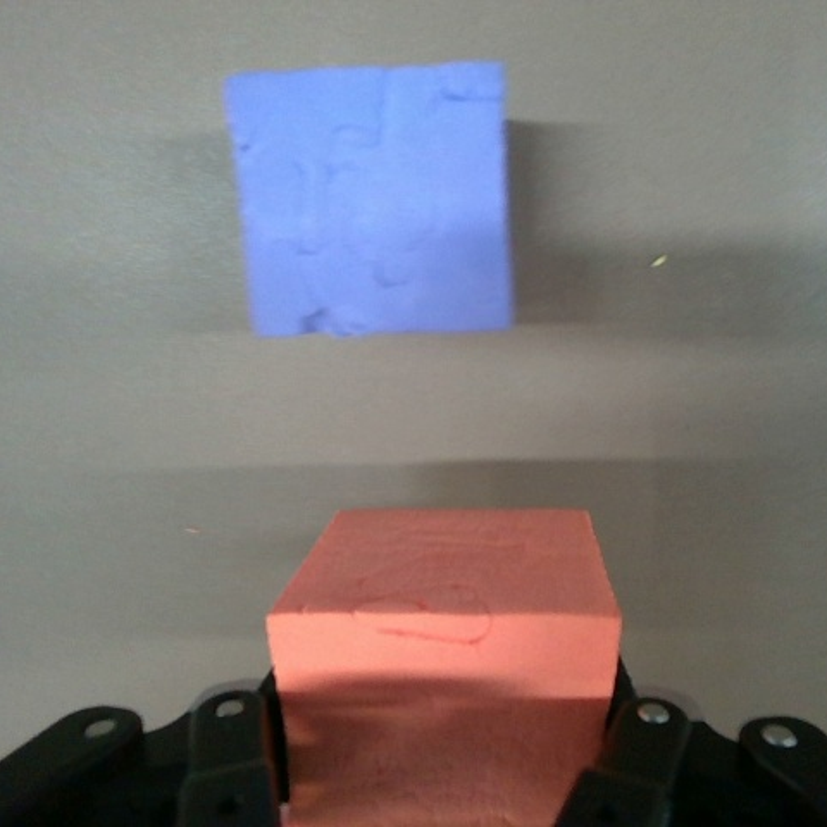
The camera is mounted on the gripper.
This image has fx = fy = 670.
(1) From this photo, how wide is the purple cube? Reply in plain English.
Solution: The breadth of the purple cube is about 6.1 centimeters.
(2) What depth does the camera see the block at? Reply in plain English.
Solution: From where the picture was taken, the block is about 11.9 centimeters away.
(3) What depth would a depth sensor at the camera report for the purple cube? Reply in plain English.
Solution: From where the picture was taken, the purple cube is about 15.2 centimeters away.
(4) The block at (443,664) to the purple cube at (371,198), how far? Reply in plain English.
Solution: distance from the block to the purple cube is roughly 10.2 centimeters
